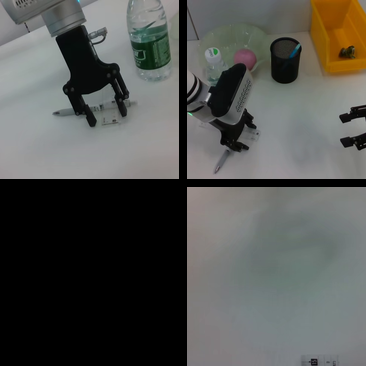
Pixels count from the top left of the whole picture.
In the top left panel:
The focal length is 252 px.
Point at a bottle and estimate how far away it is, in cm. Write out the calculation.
Location: (149, 36)
Endpoints: (129, 35), (167, 31)
Span in pixels = sqrt((167 - 129)^2 + (35 - 31)^2) = 38 px
Actual span ≈ 5.8 cm
Depth = focal length * actual span / span in pixels = 252 * 5.8 / 38 = 38.5 cm
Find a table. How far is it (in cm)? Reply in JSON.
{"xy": [42, 152], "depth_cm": 39.4}
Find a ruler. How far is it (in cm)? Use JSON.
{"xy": [111, 119], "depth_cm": 40.2}
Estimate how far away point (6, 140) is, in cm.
44.6
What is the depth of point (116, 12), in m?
0.733
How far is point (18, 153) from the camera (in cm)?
41.0
